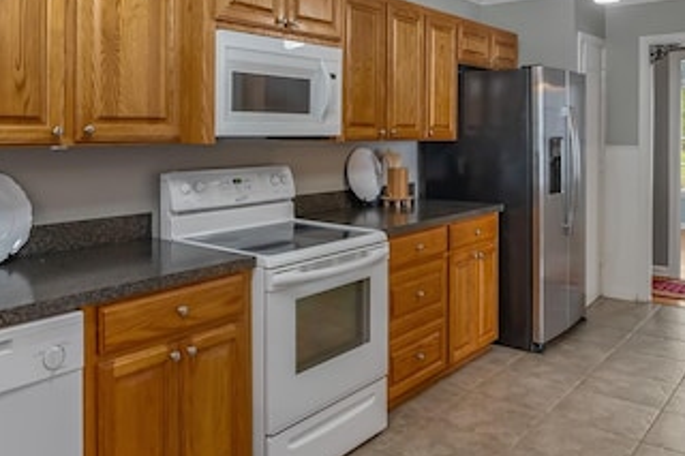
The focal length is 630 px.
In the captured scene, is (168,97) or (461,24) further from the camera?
(461,24)

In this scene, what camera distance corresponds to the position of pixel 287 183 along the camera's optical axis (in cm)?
316

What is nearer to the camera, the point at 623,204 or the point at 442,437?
the point at 442,437

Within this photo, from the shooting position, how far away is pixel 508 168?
394 centimetres

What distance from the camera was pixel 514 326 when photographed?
4.11 m

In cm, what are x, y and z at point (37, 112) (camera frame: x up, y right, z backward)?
(36, -96, -190)

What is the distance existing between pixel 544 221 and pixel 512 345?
80cm

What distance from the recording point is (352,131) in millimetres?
3204

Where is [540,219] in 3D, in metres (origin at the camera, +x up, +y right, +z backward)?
(0.07, 1.18, -3.92)

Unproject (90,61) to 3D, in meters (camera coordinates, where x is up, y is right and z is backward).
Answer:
(0.56, -0.84, -2.02)

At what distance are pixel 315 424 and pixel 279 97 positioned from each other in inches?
51.7

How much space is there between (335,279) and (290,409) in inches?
20.0

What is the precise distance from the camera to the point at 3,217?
213 cm

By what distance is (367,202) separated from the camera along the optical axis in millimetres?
3818

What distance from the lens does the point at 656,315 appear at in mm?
4887

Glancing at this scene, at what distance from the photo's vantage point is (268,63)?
252 cm

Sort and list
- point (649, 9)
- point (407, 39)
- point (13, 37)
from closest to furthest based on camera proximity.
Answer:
1. point (13, 37)
2. point (407, 39)
3. point (649, 9)

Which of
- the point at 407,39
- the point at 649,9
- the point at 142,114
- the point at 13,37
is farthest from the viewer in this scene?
the point at 649,9

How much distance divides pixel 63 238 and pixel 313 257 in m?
0.94

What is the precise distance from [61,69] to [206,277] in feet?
2.69

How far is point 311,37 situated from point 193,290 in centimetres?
129

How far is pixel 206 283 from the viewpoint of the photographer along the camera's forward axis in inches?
83.6

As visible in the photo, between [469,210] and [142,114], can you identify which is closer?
[142,114]
